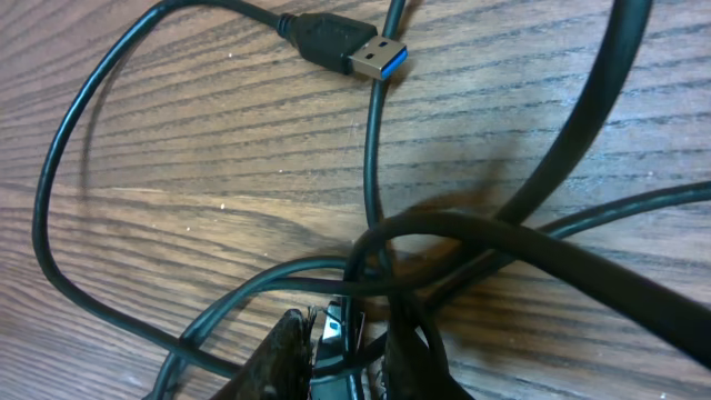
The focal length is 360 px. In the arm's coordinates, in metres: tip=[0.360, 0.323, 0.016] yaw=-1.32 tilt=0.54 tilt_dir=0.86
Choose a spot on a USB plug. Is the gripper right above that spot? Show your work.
USB plug: at (337, 40)
Spot straight below the gripper: (375, 306)
Gap right in the picture ≈ -0.010 m
Gap up in the picture ≈ 0.084 m
Picture right, in the arm's axes = (cos(yaw), sin(yaw)) = (cos(-1.32), sin(-1.32)) = (0.248, -0.969)
Picture up, in the arm's axes = (-sin(yaw), cos(yaw)) = (0.969, 0.248)
Move = gap right * picture right + gap up * picture up = -0.010 * (0.248, -0.969) + 0.084 * (0.969, 0.248) = (0.079, 0.031) m
New position = tip + move = (0.360, 0.323) + (0.079, 0.031) = (0.439, 0.354) m
Distance to move = sqrt(0.079^2 + 0.031^2) = 0.085 m
Lined up (within 0.02 m)? 0.085 >= 0.02, so no
